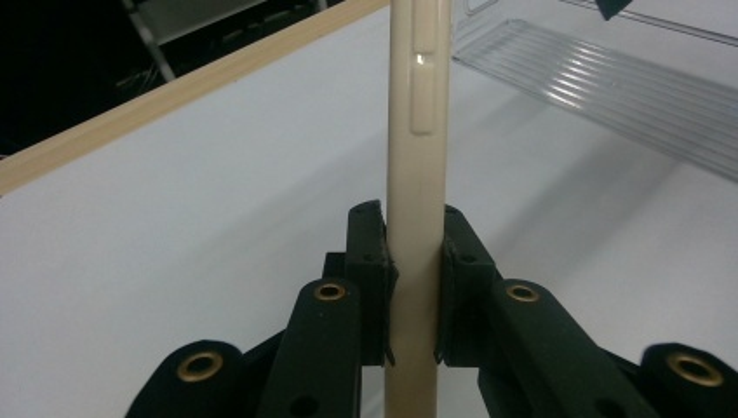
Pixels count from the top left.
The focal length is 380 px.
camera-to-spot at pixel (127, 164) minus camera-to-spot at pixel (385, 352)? 20.7 cm
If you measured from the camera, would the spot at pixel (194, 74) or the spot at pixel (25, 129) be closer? the spot at pixel (194, 74)
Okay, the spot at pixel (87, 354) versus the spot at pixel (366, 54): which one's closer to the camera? the spot at pixel (87, 354)
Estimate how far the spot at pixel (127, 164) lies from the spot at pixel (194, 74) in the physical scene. 15.7 cm
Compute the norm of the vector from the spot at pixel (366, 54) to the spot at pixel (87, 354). 30.7 cm
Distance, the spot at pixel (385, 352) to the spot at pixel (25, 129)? 157.0 cm
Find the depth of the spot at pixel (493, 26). 35.7 cm
